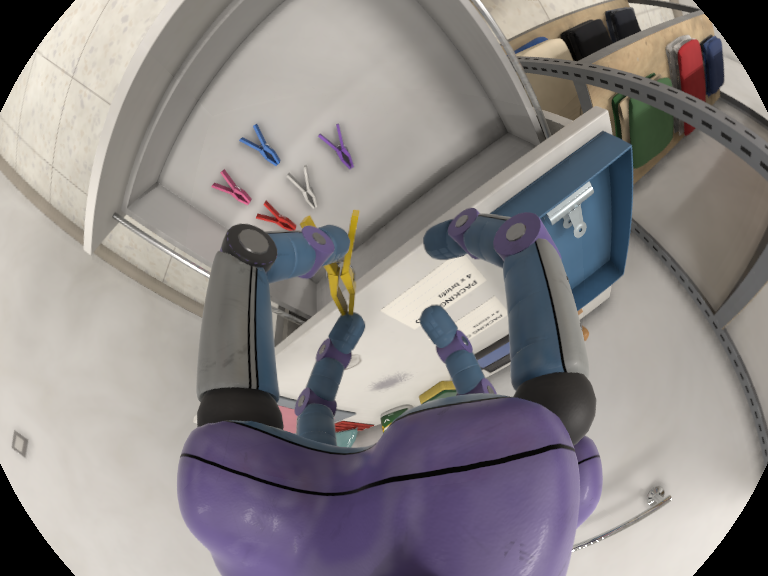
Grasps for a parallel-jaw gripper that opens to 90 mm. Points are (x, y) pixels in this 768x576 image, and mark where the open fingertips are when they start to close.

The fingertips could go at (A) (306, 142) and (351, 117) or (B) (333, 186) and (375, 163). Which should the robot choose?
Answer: A

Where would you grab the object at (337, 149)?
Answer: [[327, 154], [352, 141]]

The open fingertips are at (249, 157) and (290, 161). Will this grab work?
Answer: Yes

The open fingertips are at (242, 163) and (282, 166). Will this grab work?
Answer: No

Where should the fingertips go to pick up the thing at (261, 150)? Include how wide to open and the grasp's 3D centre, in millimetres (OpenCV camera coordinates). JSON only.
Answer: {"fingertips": [[254, 156], [273, 137]], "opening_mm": 44, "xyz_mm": [-186, -218, 321]}

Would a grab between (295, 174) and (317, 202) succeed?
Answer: No

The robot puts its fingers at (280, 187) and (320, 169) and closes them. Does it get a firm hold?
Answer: Yes

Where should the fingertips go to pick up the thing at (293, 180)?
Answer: [[290, 190], [318, 183]]

